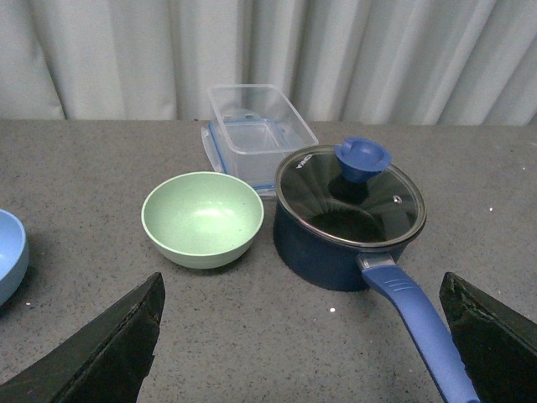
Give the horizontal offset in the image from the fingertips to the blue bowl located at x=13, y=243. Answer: left: 27.7cm
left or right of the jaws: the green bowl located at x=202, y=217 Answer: left
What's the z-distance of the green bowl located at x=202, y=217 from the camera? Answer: about 42.5cm
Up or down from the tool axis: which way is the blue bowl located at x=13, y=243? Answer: down
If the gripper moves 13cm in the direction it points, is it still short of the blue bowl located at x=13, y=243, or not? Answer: yes
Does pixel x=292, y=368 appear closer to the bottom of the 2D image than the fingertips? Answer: yes
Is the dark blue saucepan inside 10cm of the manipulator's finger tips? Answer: no
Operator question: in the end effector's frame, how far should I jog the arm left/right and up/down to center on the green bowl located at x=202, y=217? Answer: left: 9.3cm / down: 15.7cm
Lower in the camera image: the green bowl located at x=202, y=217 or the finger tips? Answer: the finger tips
